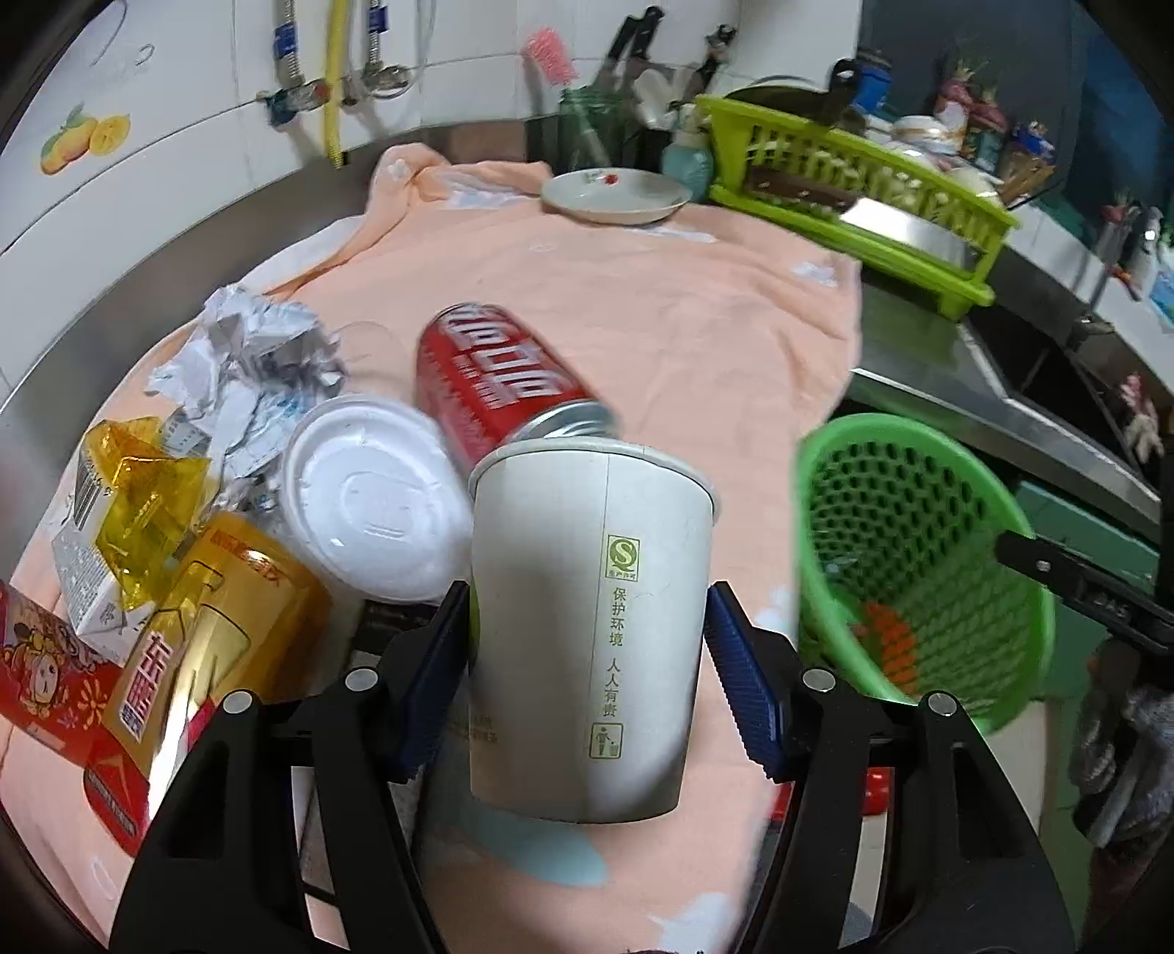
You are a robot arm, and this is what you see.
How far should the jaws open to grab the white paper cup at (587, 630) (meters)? Maybe 0.054 m.
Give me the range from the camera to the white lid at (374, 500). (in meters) 0.174 m, roughly.
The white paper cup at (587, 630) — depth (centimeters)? I'd say 8.7 cm.
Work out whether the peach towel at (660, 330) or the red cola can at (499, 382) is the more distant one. The peach towel is the more distant one.
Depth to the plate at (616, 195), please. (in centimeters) 51.0 cm.
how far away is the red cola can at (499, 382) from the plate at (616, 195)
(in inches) Looks like 18.7 in.
